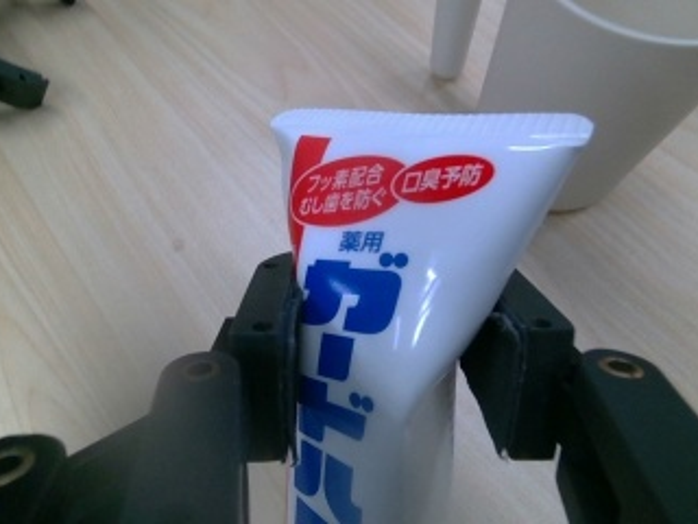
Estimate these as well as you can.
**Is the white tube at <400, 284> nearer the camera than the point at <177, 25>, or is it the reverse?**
the white tube at <400, 284>

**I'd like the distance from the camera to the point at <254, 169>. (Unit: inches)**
9.0 inches

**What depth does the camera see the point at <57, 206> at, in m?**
0.224 metres

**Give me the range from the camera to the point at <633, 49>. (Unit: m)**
0.126 metres

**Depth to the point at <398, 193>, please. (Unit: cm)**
7.5 centimetres

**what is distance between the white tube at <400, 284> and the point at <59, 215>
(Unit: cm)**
20.8 centimetres

